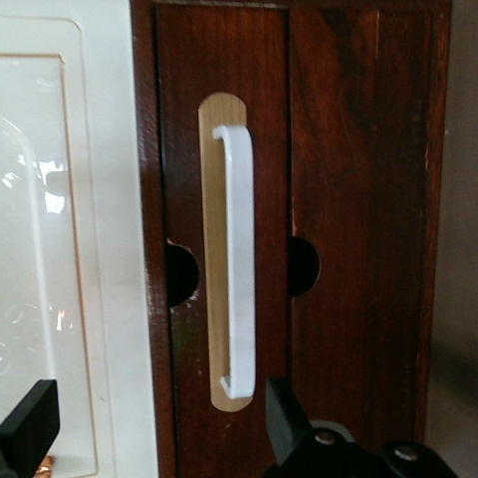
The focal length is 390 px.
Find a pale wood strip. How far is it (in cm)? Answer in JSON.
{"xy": [209, 249], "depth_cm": 24.5}
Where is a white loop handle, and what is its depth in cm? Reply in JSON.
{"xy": [237, 261], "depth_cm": 21.8}
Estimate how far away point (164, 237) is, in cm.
24.2
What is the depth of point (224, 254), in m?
0.246
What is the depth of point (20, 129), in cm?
21.9
